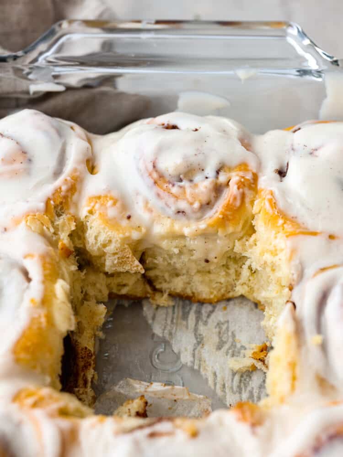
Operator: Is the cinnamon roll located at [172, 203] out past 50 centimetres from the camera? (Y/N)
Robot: N.
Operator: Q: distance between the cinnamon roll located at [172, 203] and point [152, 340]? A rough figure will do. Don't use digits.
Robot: Seven centimetres.
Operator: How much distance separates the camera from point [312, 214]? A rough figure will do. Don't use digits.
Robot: Thirty-four centimetres.
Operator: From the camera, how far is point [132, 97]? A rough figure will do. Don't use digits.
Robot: Forty-one centimetres.
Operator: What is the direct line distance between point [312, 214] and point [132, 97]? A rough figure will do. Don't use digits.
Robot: Thirteen centimetres.
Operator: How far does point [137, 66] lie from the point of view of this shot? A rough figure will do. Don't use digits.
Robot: Forty-one centimetres.
